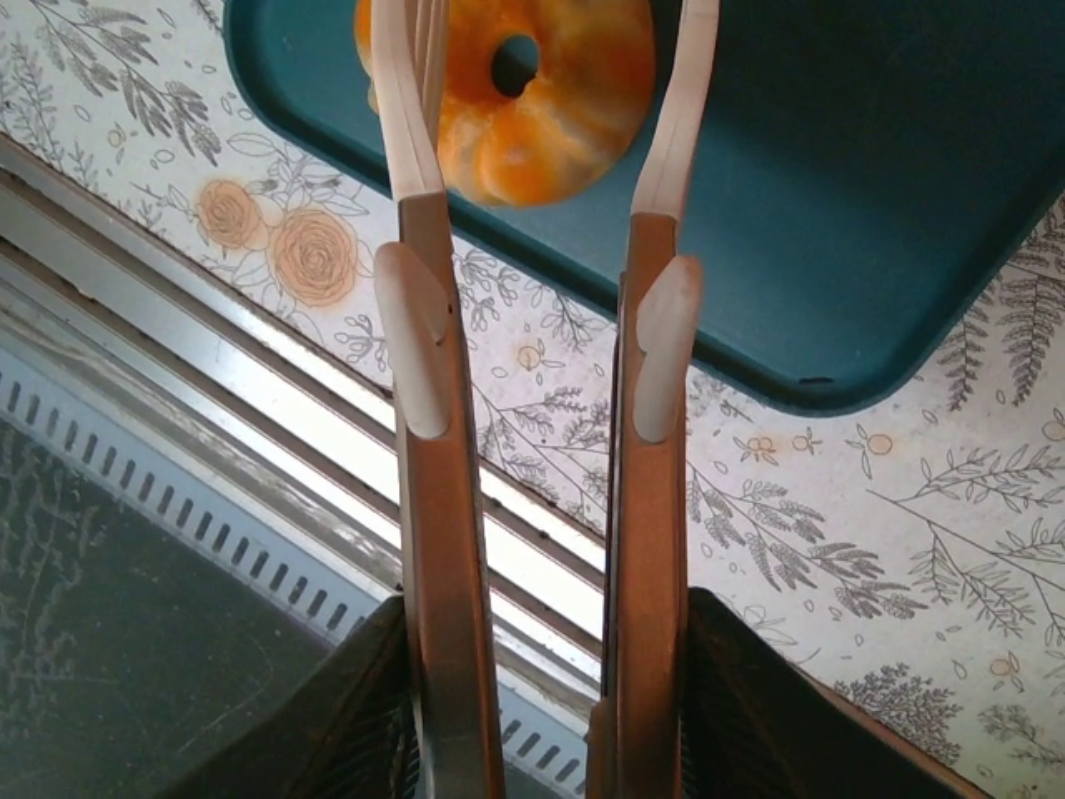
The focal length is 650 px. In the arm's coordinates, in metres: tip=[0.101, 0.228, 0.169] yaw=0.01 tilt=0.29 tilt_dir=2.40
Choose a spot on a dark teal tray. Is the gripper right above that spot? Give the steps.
Dark teal tray: at (882, 148)
Going straight down, the gripper lands at: (548, 622)
Error right in the picture ≈ 0.077 m
Error up in the picture ≈ 0.079 m
Picture right, in the arm's axes = (cos(yaw), sin(yaw)) = (cos(0.01), sin(0.01)) = (1.000, 0.010)
Picture up, in the arm's axes = (-sin(yaw), cos(yaw)) = (-0.010, 1.000)
Move = error right × picture right + error up × picture up = 0.077 × (1.000, 0.010) + 0.079 × (-0.010, 1.000) = (0.076, 0.080) m
Goal = tip + move = (0.101, 0.228) + (0.076, 0.080) = (0.177, 0.308) m
Length of the move = √(0.076² + 0.080²) = 0.110 m
Lined up (within 0.02 m)? 0.110 ≥ 0.02, so no
